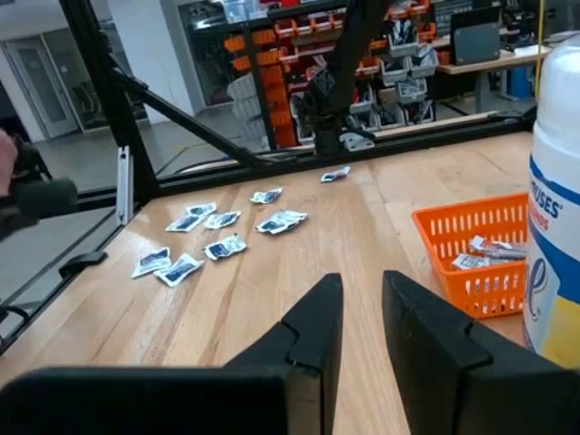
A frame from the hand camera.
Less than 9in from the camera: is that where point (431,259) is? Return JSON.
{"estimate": false}
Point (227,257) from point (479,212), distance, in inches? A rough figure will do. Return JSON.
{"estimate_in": 12}
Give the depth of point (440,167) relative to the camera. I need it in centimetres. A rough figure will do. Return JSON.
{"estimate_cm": 61}
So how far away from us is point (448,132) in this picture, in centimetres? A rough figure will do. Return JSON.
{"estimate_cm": 72}
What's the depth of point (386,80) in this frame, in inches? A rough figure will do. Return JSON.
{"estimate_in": 85}
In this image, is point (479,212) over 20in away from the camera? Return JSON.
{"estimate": false}
